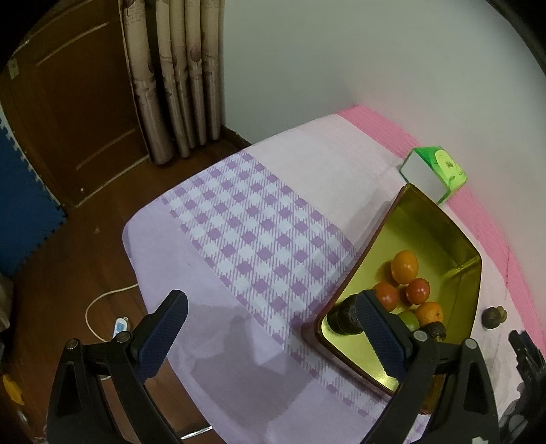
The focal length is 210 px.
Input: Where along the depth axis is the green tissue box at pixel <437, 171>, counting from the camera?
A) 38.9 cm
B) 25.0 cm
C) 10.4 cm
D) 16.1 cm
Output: B) 25.0 cm
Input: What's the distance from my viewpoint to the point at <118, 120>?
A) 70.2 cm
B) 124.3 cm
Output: A) 70.2 cm
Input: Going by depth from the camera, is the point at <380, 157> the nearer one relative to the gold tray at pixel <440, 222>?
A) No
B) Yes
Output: A) No
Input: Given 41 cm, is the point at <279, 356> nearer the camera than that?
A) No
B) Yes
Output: B) Yes
